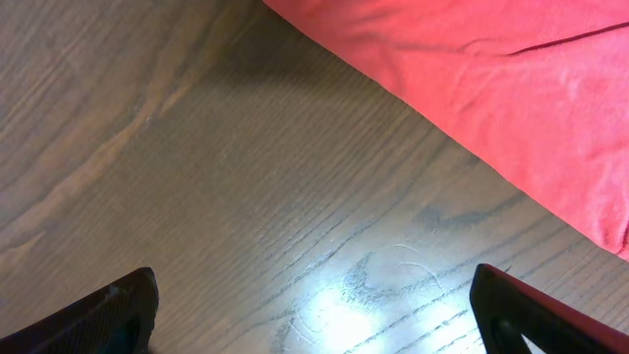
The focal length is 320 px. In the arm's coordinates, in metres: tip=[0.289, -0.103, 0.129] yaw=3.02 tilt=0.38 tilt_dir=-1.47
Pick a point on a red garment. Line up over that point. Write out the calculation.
Red garment: at (507, 68)
Spot straight below the gripper: (328, 212)
Gap right in the picture ≈ 0.119 m
Gap up in the picture ≈ 0.100 m
Picture right, in the arm's axes = (cos(yaw), sin(yaw)) = (cos(3.02), sin(3.02)) = (-0.993, 0.121)
Picture up, in the arm's axes = (-sin(yaw), cos(yaw)) = (-0.121, -0.993)
Move = gap right × picture right + gap up × picture up = 0.119 × (-0.993, 0.121) + 0.100 × (-0.121, -0.993) = (-0.130, -0.085) m
Target = tip + move = (0.289, -0.103) + (-0.130, -0.085) = (0.159, -0.188) m
Length of the move = √((-0.130)² + (-0.085)²) = 0.155 m
Already lined up (within 0.02 m)? 0.155 ≥ 0.02, so no
